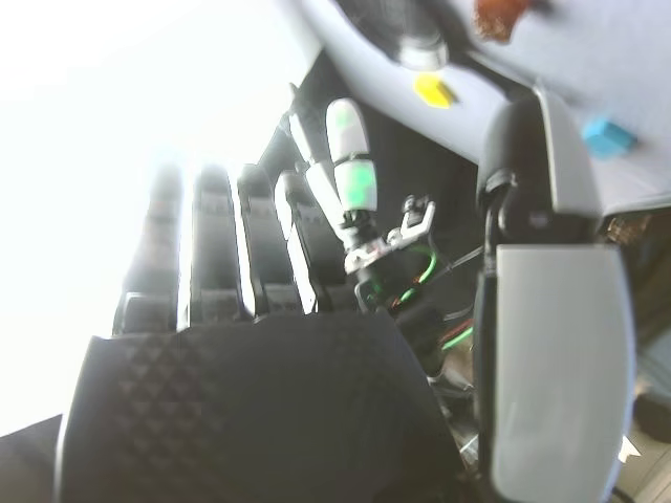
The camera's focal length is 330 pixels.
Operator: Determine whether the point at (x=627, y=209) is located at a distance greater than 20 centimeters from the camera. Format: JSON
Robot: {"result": true}
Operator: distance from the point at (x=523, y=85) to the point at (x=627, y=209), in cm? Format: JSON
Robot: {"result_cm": 26.3}
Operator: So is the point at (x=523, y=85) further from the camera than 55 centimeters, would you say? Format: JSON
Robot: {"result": false}
